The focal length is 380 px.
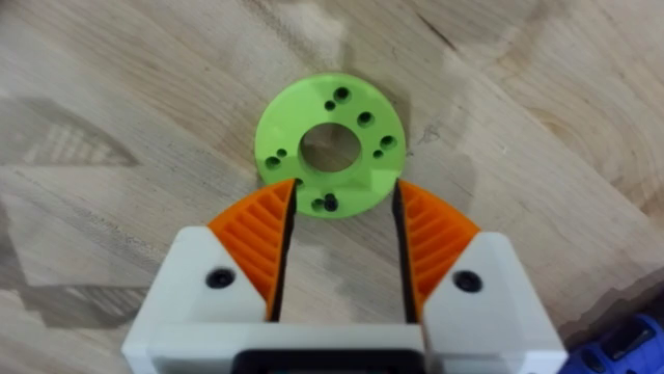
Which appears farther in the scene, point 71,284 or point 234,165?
point 71,284

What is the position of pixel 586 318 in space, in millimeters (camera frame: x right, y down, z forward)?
(203, 111, 307)

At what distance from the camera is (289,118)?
21.8 centimetres

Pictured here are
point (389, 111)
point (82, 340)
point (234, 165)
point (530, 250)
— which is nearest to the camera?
point (389, 111)

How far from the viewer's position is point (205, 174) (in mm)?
251

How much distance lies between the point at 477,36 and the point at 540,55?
0.133 feet

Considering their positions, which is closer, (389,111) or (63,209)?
(389,111)

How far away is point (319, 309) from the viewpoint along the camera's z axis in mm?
297

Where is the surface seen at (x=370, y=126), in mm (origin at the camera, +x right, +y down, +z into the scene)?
(20, -32, 221)

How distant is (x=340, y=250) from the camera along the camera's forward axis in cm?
27.6

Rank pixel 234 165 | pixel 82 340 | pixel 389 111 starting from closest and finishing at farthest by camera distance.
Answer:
1. pixel 389 111
2. pixel 234 165
3. pixel 82 340

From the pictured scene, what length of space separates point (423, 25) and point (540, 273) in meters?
0.20

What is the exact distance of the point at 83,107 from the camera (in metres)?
0.23

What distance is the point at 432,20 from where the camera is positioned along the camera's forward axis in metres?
0.22

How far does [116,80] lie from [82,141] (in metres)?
0.05

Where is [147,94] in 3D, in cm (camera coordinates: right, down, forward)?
(-11.5, -5.3, 23.0)

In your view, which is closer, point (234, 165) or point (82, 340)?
point (234, 165)

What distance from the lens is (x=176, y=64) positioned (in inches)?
8.83

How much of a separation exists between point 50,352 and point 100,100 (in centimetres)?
22.8

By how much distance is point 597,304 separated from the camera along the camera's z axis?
301 mm

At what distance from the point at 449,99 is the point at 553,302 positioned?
0.19 m

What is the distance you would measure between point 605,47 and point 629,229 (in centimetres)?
13.5

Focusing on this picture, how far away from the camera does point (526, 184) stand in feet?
0.85
